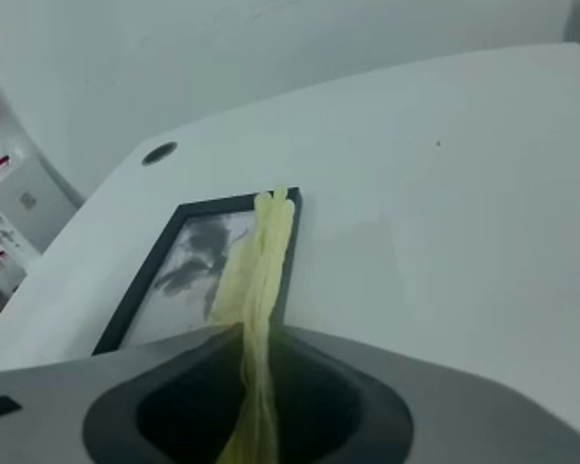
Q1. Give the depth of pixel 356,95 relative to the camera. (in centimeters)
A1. 32.5 cm

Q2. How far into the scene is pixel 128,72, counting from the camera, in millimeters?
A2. 590 mm

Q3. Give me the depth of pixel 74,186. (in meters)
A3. 0.917 m

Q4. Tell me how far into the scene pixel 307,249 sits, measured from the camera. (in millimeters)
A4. 175 mm

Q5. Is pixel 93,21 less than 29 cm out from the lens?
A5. no

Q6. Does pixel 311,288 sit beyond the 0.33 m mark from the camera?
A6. no

